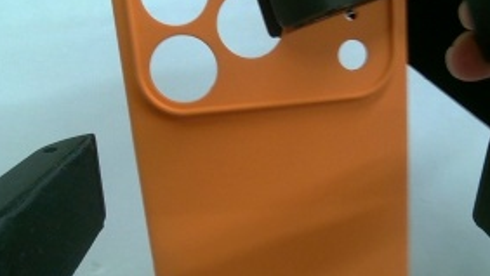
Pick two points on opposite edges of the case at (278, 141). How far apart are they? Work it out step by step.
Physical size: about 5.9 cm
Opposite edges: (135, 143), (406, 141)
Apparent size = sqrt((406 - 135)^2 + (143 - 141)^2) = 271 px
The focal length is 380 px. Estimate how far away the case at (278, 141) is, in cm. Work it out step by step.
Distance = focal length * physical size / apparent size = 380 * 5.9 / 271 = 8.3 cm
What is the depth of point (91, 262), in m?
0.185
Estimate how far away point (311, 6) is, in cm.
6.8
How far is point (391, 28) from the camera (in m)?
0.079
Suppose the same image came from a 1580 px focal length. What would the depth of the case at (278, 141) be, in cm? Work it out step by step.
Distance = focal length * physical size / apparent size = 1580 * 5.9 / 271 = 34.4 cm
